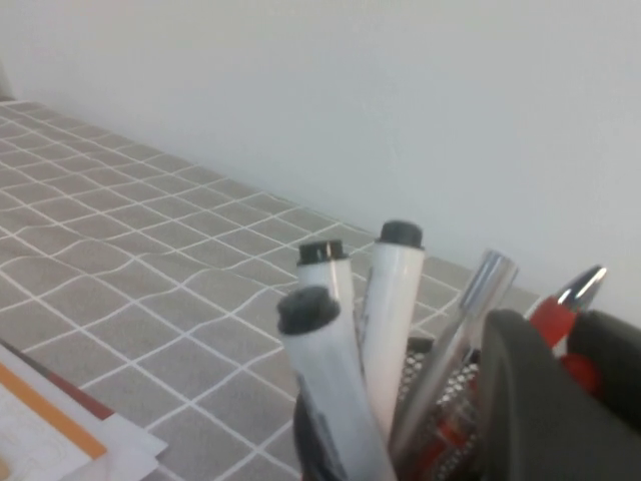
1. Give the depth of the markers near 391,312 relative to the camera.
~18.3 centimeters.
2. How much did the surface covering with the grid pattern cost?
The photo can't tell us what it cost.
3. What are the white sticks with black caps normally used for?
Writing or drawing
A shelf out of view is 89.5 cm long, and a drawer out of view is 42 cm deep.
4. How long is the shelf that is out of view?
The shelf is 89.5 cm long.
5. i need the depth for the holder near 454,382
~20.5 centimeters.
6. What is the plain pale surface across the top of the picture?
A wall
